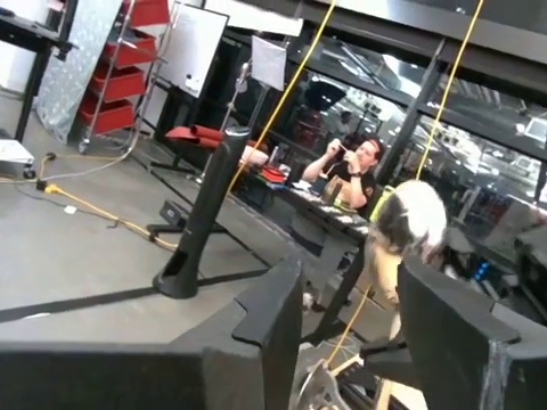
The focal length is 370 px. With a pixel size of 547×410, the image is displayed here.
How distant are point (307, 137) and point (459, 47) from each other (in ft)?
5.18

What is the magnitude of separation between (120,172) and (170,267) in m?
1.72

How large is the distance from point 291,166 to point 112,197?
144.6 cm

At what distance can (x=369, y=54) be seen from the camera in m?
3.42

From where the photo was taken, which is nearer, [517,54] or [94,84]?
[517,54]

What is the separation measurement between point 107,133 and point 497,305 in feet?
13.30

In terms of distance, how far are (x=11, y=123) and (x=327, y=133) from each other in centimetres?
266.5

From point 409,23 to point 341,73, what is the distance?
76.5 centimetres

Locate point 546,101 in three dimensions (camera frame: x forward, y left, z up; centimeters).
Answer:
(269.4, -214.3, 81.2)

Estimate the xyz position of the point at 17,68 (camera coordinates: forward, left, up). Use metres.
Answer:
(3.642, 2.361, 1.263)

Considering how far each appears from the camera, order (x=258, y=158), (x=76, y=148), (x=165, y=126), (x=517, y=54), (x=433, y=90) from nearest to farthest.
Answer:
(x=258, y=158)
(x=517, y=54)
(x=433, y=90)
(x=76, y=148)
(x=165, y=126)

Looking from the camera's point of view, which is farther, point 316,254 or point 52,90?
point 52,90

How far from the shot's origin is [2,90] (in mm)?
3694

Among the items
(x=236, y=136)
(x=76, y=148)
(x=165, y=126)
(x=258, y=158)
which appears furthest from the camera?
(x=165, y=126)

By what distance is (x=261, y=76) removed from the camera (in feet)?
11.69

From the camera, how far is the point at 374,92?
11.183 ft

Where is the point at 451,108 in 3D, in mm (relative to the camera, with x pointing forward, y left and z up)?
(3134, -1582, 854)

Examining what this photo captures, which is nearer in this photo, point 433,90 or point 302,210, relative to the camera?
point 302,210

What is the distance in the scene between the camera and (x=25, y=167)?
8.669 feet

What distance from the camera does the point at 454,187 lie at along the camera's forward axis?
317.5cm

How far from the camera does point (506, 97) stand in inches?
115.22

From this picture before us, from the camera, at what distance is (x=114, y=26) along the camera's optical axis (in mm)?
3256

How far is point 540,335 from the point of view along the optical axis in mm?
56
